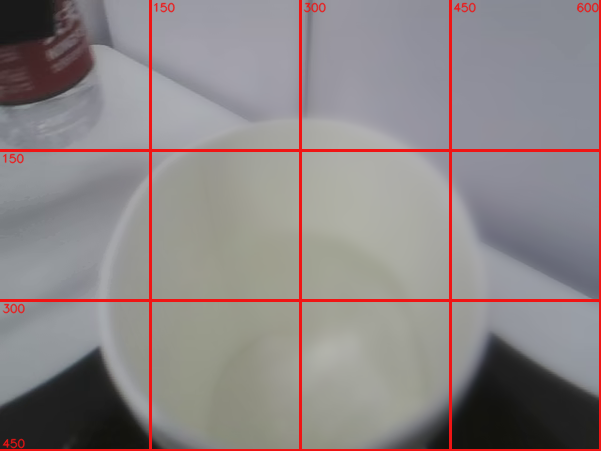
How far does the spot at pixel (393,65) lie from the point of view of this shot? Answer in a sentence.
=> Seen from the camera, the spot at pixel (393,65) lies at a depth of 34.8 centimeters.
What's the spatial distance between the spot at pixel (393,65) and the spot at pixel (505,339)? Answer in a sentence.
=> The actual distance between the spot at pixel (393,65) and the spot at pixel (505,339) is close to 20.5 centimeters.
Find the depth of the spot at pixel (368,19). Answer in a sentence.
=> The spot at pixel (368,19) lies at roughly 34.6 centimeters from the camera.
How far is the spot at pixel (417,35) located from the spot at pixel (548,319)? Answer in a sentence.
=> The 3D distance between the spot at pixel (417,35) and the spot at pixel (548,319) comes to 20.3 centimeters.
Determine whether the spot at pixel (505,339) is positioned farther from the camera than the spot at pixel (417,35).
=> Nope.
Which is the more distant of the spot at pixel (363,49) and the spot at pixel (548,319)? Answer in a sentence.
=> In terms of distance to the camera, between the spot at pixel (363,49) and the spot at pixel (548,319) the larger belongs to the spot at pixel (363,49).
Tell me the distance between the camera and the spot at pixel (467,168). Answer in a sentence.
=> The depth of the spot at pixel (467,168) is 34.5 centimeters.
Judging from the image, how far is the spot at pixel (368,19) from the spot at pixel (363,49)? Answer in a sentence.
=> The spot at pixel (368,19) and the spot at pixel (363,49) sit about 2.3 centimeters from each other.
